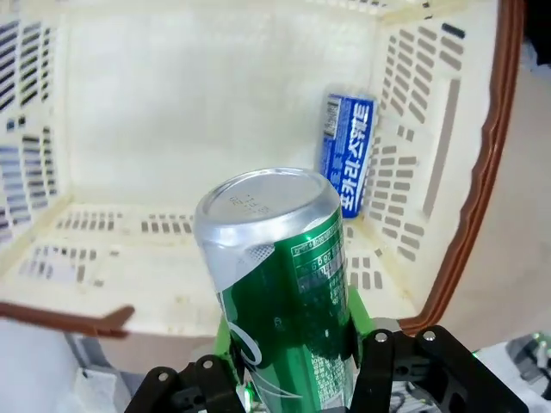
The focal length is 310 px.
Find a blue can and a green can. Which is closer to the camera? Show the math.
Blue can: pixel (349, 155), depth ≈ 30.8 cm
Green can: pixel (280, 267), depth ≈ 9.6 cm
Comparison: 9.6 < 30.8
Closer to the camera: green can
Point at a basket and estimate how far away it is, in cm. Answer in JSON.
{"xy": [215, 86], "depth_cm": 30.3}
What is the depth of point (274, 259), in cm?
9.5
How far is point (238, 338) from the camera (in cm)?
11.5
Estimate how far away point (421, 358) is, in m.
0.095
